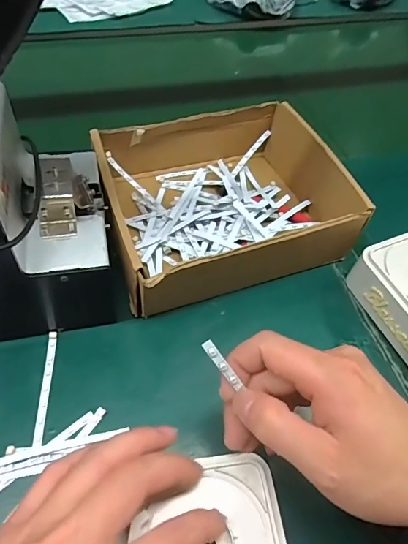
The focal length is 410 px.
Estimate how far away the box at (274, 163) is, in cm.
39.5
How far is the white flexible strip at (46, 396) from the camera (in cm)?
31.0
